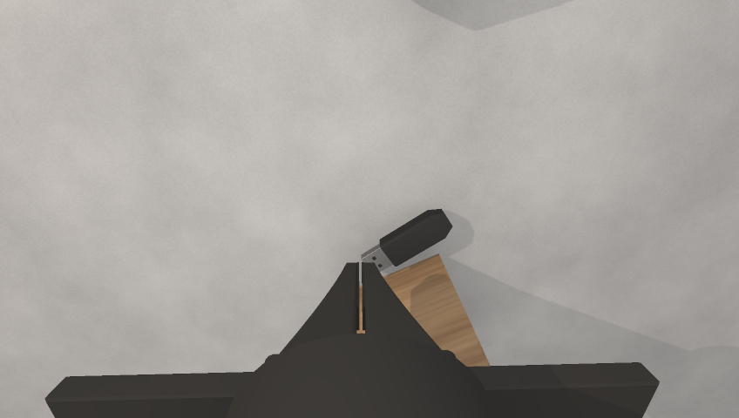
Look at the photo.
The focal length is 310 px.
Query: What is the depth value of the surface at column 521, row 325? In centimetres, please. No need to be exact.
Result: about 19 cm
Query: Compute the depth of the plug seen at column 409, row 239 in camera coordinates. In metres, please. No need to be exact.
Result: about 0.15 m
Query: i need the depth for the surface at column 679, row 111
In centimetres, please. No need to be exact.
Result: about 14 cm
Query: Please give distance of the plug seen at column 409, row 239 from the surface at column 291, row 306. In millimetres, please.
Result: about 78 mm
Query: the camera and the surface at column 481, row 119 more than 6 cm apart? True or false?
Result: true
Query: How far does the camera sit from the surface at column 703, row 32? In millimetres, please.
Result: about 126 mm
